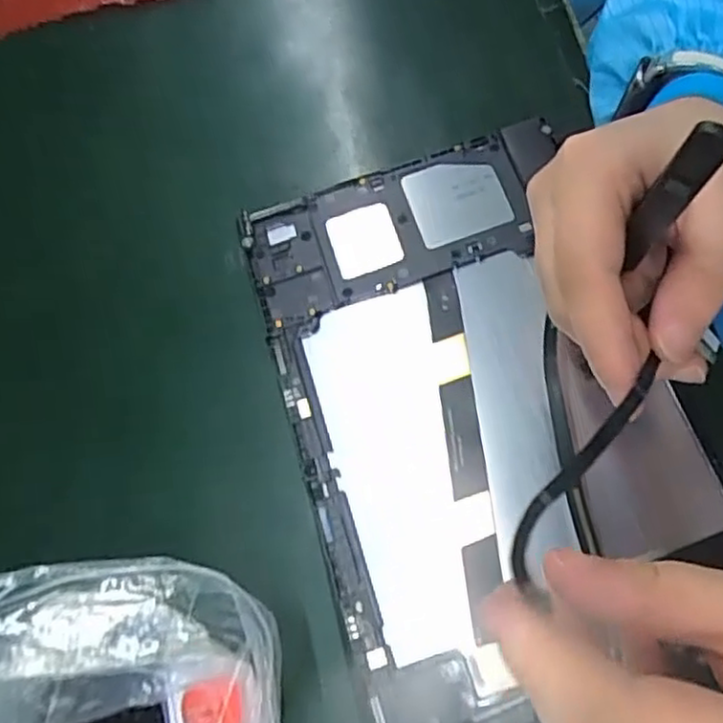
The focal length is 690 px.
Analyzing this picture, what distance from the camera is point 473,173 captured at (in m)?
0.31

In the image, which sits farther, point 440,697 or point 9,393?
point 9,393

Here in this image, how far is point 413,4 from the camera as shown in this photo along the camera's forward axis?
1.235ft

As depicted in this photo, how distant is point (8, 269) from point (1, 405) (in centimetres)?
9.9

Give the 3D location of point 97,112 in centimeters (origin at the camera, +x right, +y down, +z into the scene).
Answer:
(-14.5, -14.4, 42.1)

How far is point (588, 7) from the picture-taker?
813 mm

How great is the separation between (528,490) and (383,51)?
245mm

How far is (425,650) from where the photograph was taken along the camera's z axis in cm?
26.8

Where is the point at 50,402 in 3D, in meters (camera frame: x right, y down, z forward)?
(-0.207, 0.025, 0.537)

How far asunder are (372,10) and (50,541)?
0.43m

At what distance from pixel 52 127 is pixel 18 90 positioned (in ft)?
0.08

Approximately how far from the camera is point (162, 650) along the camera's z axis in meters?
0.27

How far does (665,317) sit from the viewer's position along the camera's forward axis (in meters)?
0.18

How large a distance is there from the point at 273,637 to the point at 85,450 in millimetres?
336

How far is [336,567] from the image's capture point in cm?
26.7

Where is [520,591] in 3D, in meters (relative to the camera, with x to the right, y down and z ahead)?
(0.037, 0.052, 0.156)

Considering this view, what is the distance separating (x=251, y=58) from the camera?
39.3 cm

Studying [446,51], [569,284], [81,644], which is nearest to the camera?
[569,284]

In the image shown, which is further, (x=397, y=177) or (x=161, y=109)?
(x=161, y=109)

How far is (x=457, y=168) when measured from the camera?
1.014ft

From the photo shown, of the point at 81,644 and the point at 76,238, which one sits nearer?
the point at 81,644

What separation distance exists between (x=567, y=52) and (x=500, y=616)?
311 millimetres

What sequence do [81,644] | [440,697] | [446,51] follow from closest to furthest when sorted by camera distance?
1. [440,697]
2. [81,644]
3. [446,51]
